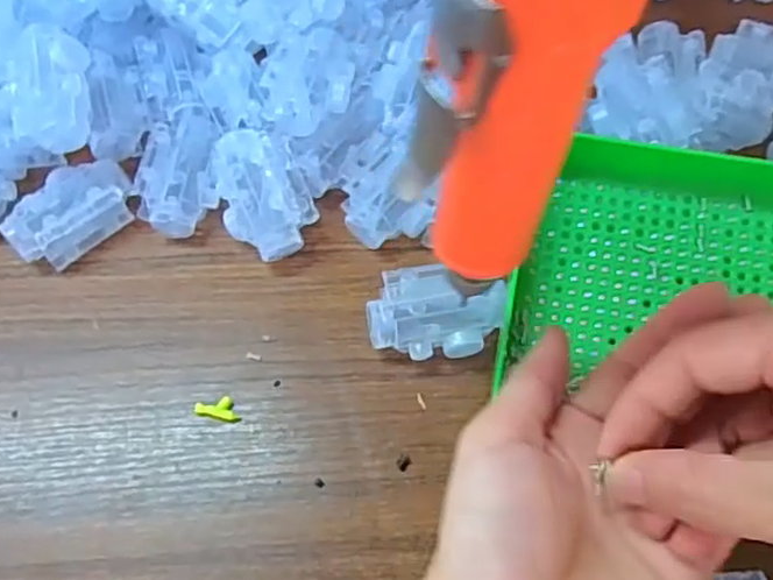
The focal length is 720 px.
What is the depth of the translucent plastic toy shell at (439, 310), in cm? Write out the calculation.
Edges: (365, 310), (504, 310)
Actual span ≈ 7.0 cm
Span in the image = 504 − 365 = 139 px
Depth = focal length × actual span ÷ span in the image = 720 × 7.0 ÷ 139 = 36.3 cm
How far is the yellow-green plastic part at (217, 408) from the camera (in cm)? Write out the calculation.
Edges: (194, 413), (237, 413)
Actual span ≈ 2.1 cm
Span in the image = 237 − 194 = 43 px
Depth = focal length × actual span ÷ span in the image = 720 × 2.1 ÷ 43 = 35.2 cm
